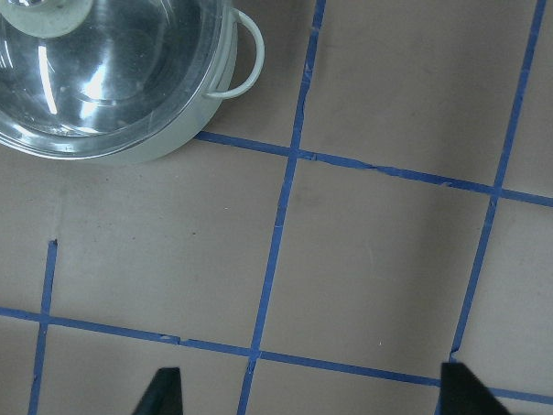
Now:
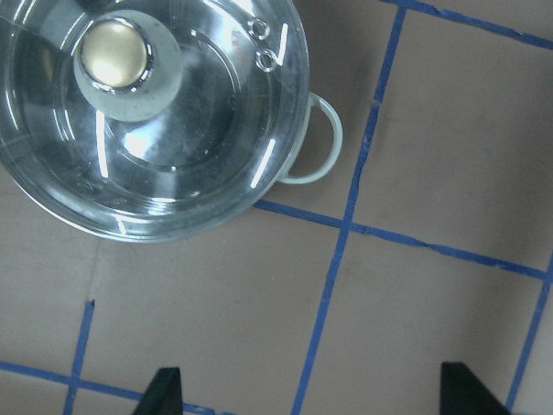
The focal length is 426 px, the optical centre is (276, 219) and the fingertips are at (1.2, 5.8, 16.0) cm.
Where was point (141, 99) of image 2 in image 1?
[57, 14]
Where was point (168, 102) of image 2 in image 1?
[82, 16]
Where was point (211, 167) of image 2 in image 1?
[151, 96]
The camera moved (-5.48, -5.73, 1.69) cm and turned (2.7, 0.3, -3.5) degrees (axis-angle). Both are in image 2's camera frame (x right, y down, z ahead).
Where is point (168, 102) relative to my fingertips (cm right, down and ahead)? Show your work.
In image 1: (82, 16)
Lens distortion: small
With the camera's turn undone = (82, 16) rotated by (-2.7, -0.3, 3.5) degrees = (95, 28)
Parallax in y = 28 - 102 = -74 px
Pixels from centre = 28 - 219 = -191 px
Depth = (focal length * move down - pixels from centre * move ahead) / parallax = (426 * (-5.73) - (-191) * 1.69) / (-74) = (-2440.98 - (-322.79)) / (-74) = -2118.19 / (-74) = 28.6 cm
Right of the camera = (x - centre x) * depth / focal length = (168 - 276) * 28.6 / 426 = -7.3 cm
Down from the camera = (y - centre y) * depth / focal length = (102 - 219) * 28.6 / 426 = -7.9 cm
Offset = (right, down, depth) - fingertips = (-7.3, -7.9, 28.6) - (1.2, 5.8, 16.0) = (-8.5, -13.7, 12.6) cm
Is that point where the fingertips would close? no
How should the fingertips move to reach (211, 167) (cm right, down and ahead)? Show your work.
In image 1: (151, 96)
Lens distortion: small
With the camera's turn undone = (151, 96) rotated by (-2.7, -0.3, 3.5) degrees = (157, 110)
Parallax in y = 110 - 167 = -57 px
Pixels from centre = 110 - 219 = -109 px
Depth = (focal length * move down - pixels from centre * move ahead) / parallax = (426 * (-5.73) - (-109) * 1.69) / (-57) = (-2440.98 - (-184.21)) / (-57) = -2256.77 / (-57) = 39.6 cm
Right of the camera = (x - centre x) * depth / focal length = (211 - 276) * 39.6 / 426 = -6.0 cm
Down from the camera = (y - centre y) * depth / focal length = (167 - 219) * 39.6 / 426 = -4.8 cm
Offset = (right, down, depth) - fingertips = (-6.0, -4.8, 39.6) - (1.2, 5.8, 16.0) = (-7.2, -10.6, 23.6) cm
Is that point where the fingertips would close? no
